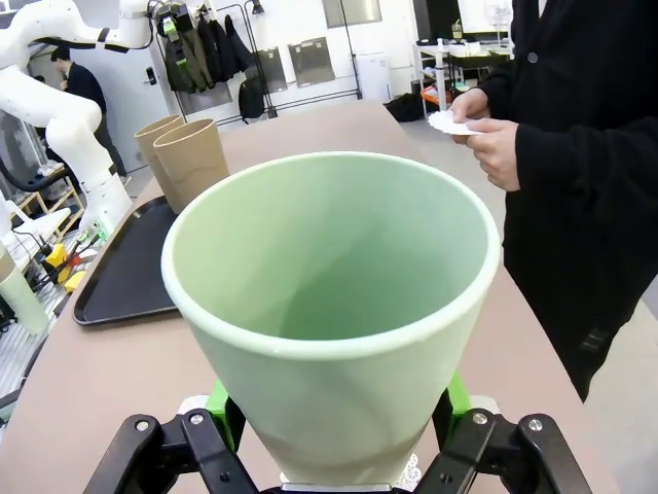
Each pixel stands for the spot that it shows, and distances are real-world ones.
The distance separating pixel (x=182, y=69) and pixel (x=311, y=105) is roughly 152.1 cm.
Looking at pixel (x=16, y=238) and pixel (x=20, y=316), what sits nearer the lens is pixel (x=20, y=316).
The distance between the lens and pixel (x=182, y=69) is 337.4 cm.
Pixel (x=292, y=453) sits 9.9 cm from the camera.
The distance of pixel (x=95, y=204) from pixel (x=16, y=238) is about 54.4 cm.
Measured from the camera, pixel (x=95, y=204) is 83.9 cm away.
From the viewpoint of this photo, pixel (x=227, y=114) is 400.7 cm away.
